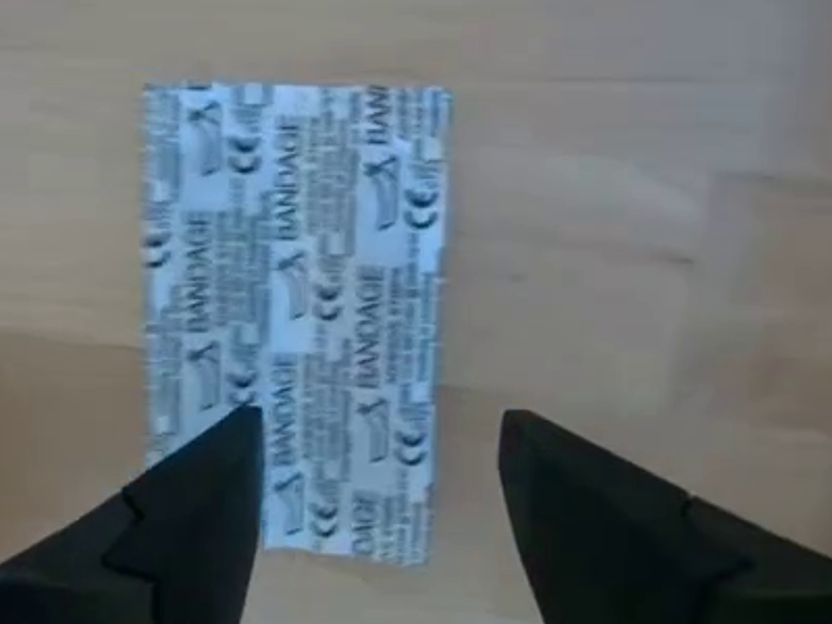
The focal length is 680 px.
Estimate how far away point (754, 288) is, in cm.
12.5
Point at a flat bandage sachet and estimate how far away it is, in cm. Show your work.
Pixel: (294, 319)
Edge pixels: (283, 548), (298, 86)
Apparent size = √((298 - 283)² + (548 - 86)²) = 462 px
Real size ≈ 9.0 cm
Depth = focal length × real size / apparent size = 680 × 9.0 / 462 = 13.2 cm
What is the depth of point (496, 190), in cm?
12.4
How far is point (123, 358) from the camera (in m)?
0.132
